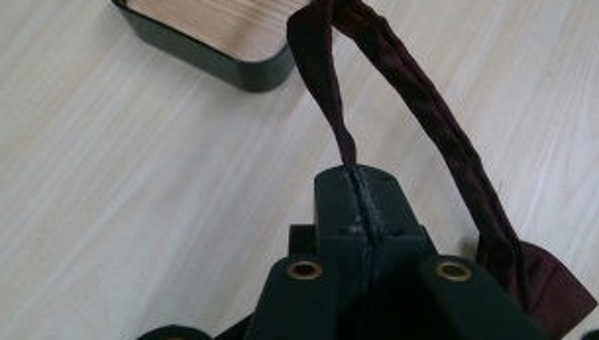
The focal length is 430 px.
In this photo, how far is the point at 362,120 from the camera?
0.221 metres

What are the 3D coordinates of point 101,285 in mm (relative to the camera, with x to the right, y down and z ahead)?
(-91, 54, 198)

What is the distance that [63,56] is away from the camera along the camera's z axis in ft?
0.764

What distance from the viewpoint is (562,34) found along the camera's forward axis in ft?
0.778

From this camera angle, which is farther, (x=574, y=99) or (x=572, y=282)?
(x=574, y=99)

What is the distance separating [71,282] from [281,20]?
0.166 metres

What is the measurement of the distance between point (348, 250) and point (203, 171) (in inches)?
5.70

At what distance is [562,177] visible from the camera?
212 mm

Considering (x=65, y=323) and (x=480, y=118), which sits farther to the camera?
(x=480, y=118)

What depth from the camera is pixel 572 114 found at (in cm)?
22.3

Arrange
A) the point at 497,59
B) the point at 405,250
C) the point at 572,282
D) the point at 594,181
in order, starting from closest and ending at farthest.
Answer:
1. the point at 405,250
2. the point at 572,282
3. the point at 594,181
4. the point at 497,59

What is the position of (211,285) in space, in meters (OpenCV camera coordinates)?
(-0.041, 0.054, 0.197)

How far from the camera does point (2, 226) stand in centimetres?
20.6

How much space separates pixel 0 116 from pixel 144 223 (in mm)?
97

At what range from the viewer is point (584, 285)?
0.620ft

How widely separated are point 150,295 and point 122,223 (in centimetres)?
3.7

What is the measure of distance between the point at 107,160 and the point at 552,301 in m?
0.222

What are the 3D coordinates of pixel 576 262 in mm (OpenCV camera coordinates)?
(134, 45, 200)

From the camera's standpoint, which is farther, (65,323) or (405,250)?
(65,323)

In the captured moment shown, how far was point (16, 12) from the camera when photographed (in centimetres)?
24.1

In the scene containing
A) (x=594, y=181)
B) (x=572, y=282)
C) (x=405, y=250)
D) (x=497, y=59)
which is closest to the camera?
(x=405, y=250)

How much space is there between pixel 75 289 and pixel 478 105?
0.220 meters

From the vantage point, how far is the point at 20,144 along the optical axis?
21.8cm
